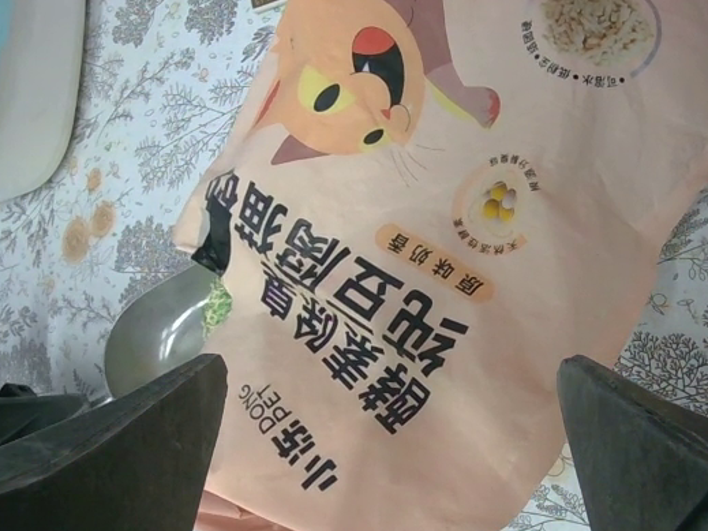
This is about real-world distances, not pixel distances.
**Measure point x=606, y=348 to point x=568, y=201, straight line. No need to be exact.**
about 2 in

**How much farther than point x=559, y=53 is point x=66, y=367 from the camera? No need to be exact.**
about 12 in

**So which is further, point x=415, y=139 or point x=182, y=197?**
point x=182, y=197

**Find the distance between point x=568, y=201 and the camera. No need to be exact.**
about 8 in

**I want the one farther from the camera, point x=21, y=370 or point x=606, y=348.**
point x=21, y=370

